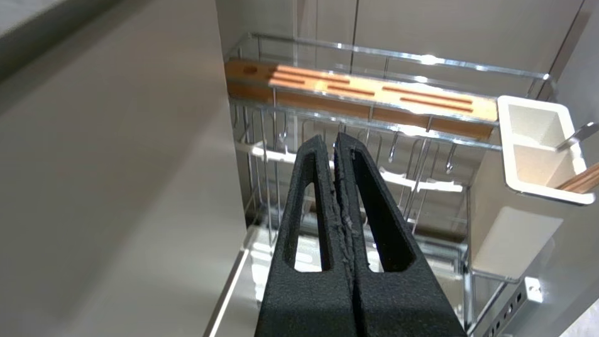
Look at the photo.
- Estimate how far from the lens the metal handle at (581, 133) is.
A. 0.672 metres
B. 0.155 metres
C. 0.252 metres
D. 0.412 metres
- D.
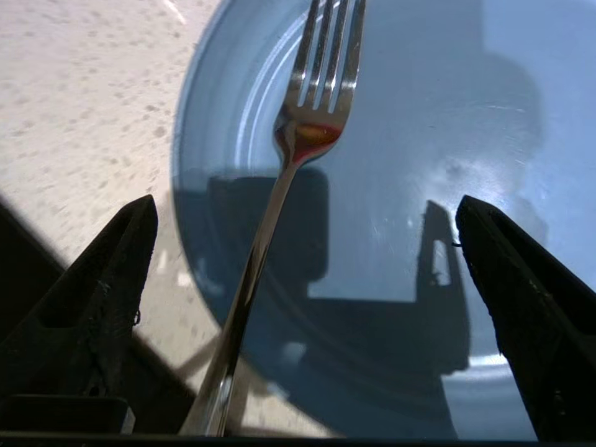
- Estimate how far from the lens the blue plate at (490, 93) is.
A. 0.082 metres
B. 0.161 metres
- B.
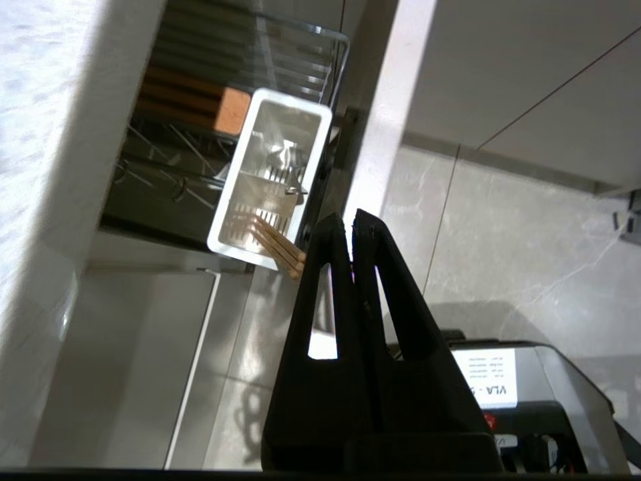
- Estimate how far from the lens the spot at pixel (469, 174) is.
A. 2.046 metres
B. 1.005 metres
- B.
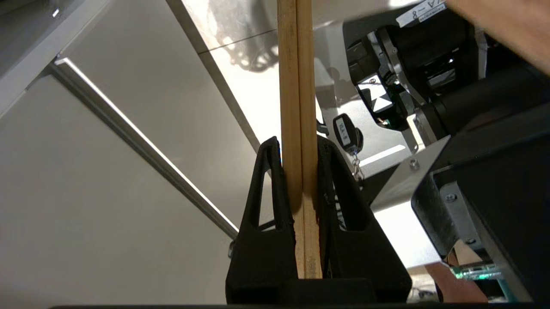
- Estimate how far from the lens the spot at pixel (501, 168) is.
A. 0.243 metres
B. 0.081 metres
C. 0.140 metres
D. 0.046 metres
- A.
